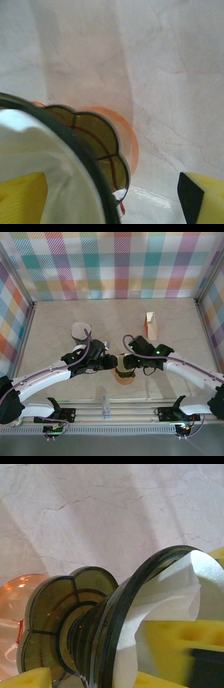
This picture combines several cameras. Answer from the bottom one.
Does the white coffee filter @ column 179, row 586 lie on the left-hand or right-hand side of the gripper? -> right
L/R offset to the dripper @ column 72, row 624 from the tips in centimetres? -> left: 0.6
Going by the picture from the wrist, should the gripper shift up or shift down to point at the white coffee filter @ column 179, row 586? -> up
